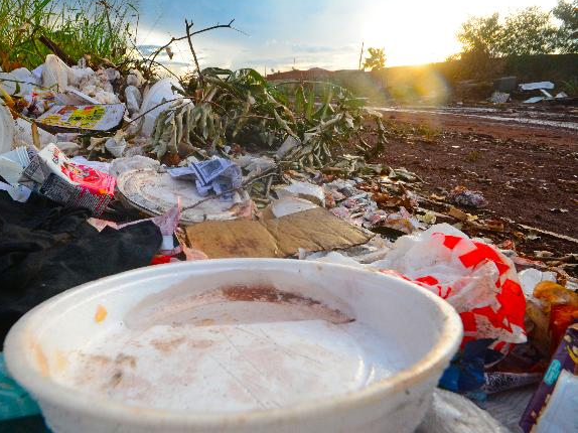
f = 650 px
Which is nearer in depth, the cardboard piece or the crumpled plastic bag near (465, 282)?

the crumpled plastic bag

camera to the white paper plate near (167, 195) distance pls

Somewhere near 1024 mm.

